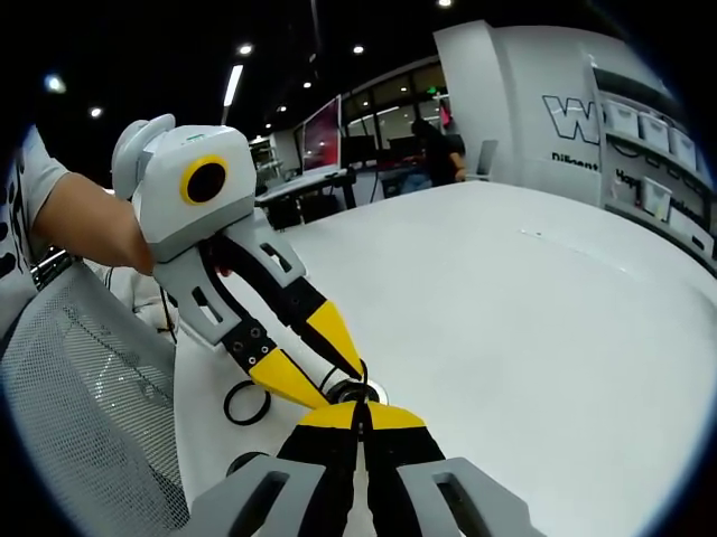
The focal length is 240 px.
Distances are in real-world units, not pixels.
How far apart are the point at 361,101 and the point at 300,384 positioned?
184.17 inches

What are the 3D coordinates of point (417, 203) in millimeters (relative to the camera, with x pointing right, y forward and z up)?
(160, 638, 235)

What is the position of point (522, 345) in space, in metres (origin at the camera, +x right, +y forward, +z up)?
(0.139, 0.166, -0.052)

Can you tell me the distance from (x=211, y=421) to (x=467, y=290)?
0.938 ft

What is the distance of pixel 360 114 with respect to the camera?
3.522 meters

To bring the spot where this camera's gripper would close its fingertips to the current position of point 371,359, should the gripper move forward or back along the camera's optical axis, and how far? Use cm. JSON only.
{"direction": "forward", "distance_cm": 6.3}

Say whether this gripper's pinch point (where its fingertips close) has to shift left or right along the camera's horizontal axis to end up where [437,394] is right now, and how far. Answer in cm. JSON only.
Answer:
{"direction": "right", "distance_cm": 4.9}

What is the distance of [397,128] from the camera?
10.751ft

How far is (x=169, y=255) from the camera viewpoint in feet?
0.333

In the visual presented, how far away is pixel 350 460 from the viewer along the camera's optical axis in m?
0.061

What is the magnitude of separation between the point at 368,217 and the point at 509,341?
0.457 metres

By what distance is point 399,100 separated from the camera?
293.9 centimetres

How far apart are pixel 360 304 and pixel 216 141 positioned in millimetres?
208

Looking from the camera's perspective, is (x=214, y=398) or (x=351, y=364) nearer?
(x=351, y=364)

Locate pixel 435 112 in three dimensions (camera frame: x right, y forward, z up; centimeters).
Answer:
(107.4, 265.9, 251.2)

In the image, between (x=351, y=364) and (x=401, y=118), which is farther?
(x=401, y=118)

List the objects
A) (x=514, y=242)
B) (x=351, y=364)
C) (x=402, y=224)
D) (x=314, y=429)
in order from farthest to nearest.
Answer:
(x=402, y=224) → (x=514, y=242) → (x=351, y=364) → (x=314, y=429)

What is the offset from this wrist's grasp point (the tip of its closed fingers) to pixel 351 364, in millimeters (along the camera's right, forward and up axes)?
(-10, 6, 16)

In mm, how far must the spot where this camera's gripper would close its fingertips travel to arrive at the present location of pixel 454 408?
63

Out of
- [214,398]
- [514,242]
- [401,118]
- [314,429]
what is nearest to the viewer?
[314,429]

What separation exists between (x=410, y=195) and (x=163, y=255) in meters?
0.771

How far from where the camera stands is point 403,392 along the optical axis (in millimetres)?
156

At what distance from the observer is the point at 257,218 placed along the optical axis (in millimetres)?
147

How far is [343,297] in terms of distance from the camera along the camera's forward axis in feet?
0.901

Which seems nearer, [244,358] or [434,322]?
[244,358]

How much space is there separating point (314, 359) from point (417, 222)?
383 mm

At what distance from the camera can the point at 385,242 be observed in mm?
402
